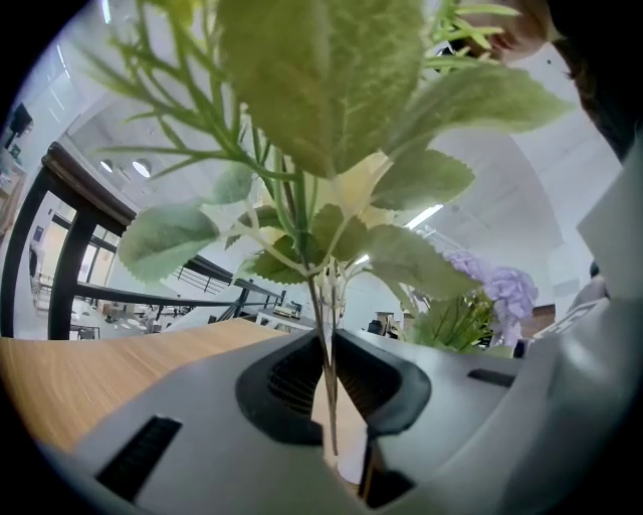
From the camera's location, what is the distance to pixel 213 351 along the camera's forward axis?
0.332 m

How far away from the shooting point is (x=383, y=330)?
4499 mm
